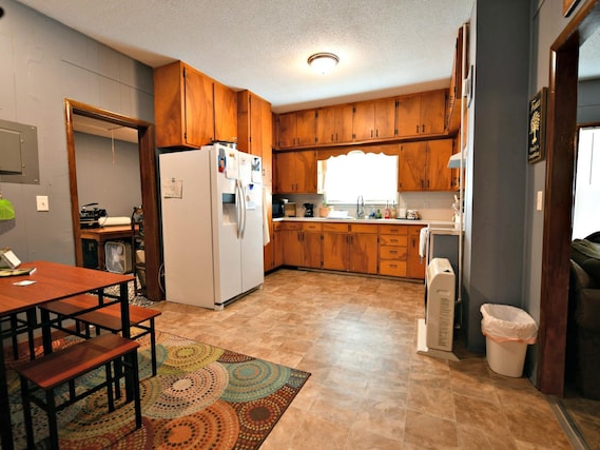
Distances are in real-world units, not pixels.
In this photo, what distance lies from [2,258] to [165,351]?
1.27 m

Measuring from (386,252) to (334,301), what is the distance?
133cm

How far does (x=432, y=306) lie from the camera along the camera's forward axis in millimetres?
2335

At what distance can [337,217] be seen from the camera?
522cm

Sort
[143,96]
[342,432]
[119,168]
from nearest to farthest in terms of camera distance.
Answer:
[342,432] → [143,96] → [119,168]

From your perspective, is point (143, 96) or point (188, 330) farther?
point (143, 96)

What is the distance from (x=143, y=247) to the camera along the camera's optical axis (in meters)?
3.87

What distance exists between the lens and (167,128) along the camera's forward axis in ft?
11.4

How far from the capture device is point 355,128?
471cm

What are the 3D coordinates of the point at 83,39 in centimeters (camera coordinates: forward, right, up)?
(281, -201, 173)

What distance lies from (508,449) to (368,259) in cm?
315

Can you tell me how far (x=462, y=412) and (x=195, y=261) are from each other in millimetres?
2740

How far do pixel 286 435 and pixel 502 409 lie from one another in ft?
4.12

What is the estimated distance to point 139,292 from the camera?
3893mm

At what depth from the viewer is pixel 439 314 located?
232 centimetres

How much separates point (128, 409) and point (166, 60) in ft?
10.9

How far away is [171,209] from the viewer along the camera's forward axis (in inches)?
136

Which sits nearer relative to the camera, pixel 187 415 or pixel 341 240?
pixel 187 415

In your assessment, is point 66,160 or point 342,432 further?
point 66,160

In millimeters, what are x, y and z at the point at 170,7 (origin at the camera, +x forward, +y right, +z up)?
(2439, -1047, 1751)

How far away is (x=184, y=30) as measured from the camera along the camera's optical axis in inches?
108

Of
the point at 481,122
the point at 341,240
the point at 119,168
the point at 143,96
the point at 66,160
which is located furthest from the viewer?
the point at 119,168

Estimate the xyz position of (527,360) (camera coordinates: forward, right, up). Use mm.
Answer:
(2100, 1565, -936)
